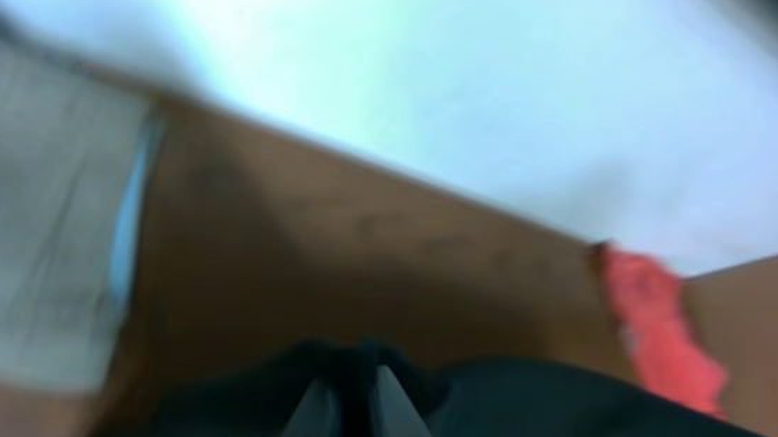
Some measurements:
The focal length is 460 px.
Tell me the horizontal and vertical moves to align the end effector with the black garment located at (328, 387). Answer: Roughly 4 millimeters left and 10 millimeters up.
